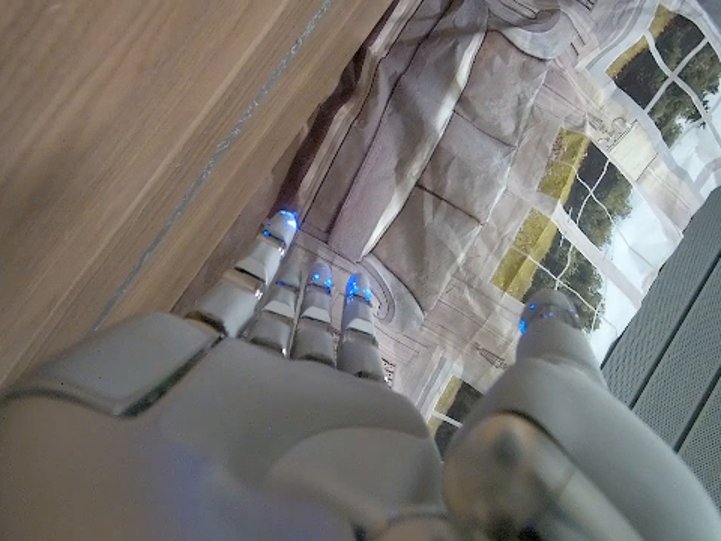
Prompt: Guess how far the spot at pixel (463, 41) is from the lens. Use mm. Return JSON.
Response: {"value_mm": 663}

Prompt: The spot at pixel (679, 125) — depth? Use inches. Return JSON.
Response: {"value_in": 30.6}

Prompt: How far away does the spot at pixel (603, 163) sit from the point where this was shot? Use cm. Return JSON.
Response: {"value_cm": 69.8}

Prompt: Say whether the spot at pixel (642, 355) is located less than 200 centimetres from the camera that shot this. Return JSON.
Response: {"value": true}

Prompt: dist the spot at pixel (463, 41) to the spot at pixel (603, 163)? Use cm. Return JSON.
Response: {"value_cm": 35.8}

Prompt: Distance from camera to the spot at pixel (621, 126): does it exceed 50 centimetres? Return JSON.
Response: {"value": true}

